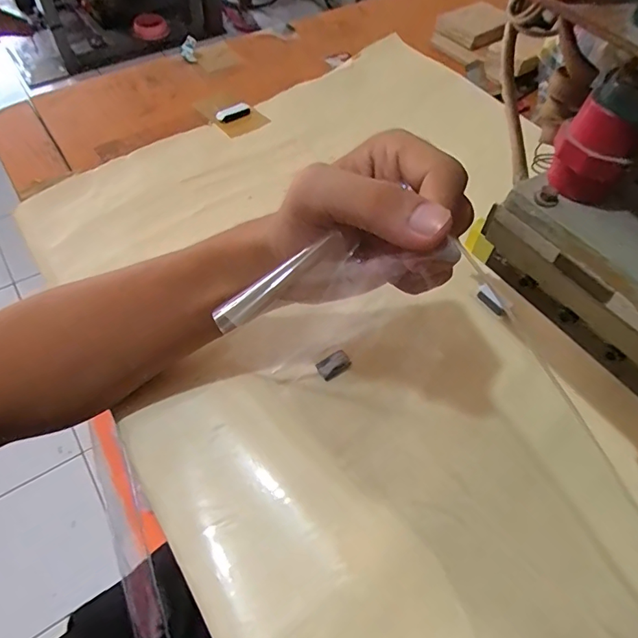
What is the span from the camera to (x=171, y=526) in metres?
0.267

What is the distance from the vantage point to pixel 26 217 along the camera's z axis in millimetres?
417

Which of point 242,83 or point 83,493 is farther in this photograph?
point 83,493

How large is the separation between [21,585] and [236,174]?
100.3 centimetres

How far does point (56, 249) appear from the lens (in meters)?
0.401

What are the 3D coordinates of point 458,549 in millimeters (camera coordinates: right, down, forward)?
(76, 126, 259)

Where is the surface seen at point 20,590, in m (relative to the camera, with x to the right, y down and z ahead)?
(-0.606, 0.551, 0.964)

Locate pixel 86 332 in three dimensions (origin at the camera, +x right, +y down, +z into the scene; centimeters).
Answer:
(-13.4, 0.8, 27.4)

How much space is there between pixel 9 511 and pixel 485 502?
1.165 metres

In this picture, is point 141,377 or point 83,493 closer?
point 141,377

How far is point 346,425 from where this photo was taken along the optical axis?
0.984 ft

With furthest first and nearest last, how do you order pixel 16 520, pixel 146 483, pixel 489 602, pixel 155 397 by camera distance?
pixel 16 520
pixel 155 397
pixel 146 483
pixel 489 602

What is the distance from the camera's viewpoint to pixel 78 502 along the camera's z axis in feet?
3.534

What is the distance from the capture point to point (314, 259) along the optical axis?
0.206 m

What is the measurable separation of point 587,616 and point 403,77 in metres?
0.494

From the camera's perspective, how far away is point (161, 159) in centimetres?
45.5

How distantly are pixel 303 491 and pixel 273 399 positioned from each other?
6.1 cm

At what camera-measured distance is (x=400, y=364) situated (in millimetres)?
320

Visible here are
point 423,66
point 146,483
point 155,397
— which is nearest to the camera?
point 146,483

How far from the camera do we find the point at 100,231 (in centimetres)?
40.7

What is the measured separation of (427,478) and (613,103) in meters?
0.213

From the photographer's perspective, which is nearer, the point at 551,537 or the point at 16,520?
the point at 551,537

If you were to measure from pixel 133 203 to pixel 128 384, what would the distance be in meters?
0.197
